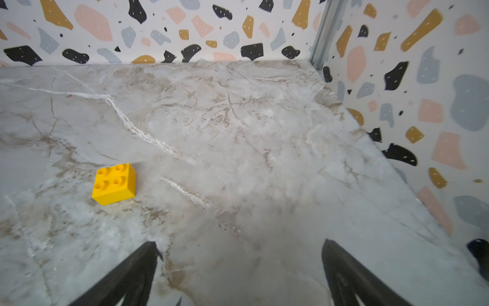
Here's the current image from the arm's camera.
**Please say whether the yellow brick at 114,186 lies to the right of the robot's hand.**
no

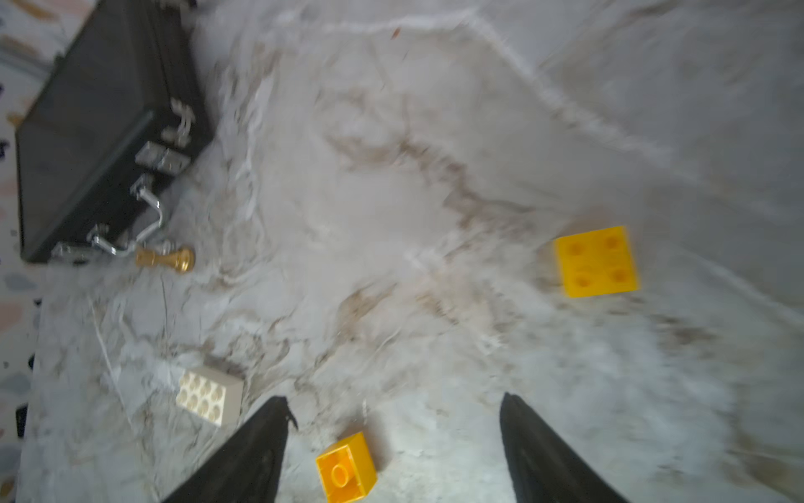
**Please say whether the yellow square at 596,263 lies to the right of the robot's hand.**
yes

